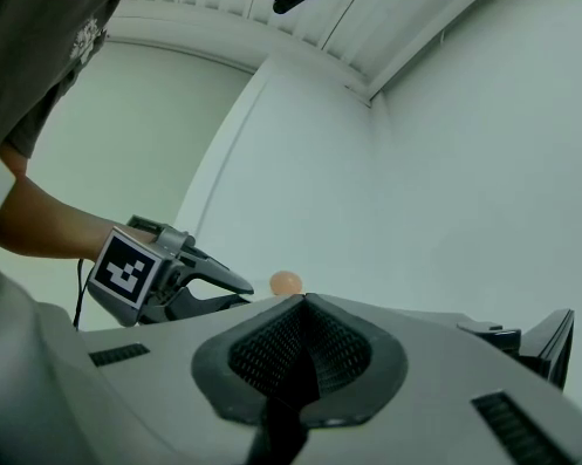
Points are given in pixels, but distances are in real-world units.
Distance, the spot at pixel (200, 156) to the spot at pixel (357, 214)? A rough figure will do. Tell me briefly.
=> Roughly 96 centimeters.
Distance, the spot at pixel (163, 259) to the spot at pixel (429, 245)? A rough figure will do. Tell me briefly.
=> Roughly 98 centimeters.
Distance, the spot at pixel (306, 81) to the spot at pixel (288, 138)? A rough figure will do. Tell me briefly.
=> Roughly 67 centimeters.
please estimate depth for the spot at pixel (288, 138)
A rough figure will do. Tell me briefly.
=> About 91 centimeters from the camera.
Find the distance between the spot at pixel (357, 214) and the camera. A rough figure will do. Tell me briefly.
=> The camera is 96 centimeters from the spot at pixel (357, 214).
